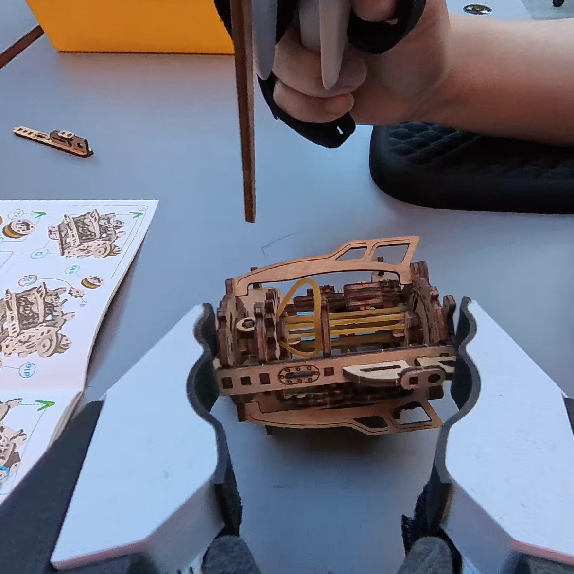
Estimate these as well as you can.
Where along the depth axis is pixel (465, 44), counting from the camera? I'd say 23.5 cm.
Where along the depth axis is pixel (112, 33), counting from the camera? I'd say 47.5 cm.
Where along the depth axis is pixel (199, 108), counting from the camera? I'd say 39.7 cm.
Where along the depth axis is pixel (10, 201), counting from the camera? I'd say 32.0 cm.
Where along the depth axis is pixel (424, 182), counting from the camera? I'd say 26.8 cm.
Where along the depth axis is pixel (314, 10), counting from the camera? I'd say 17.6 cm.
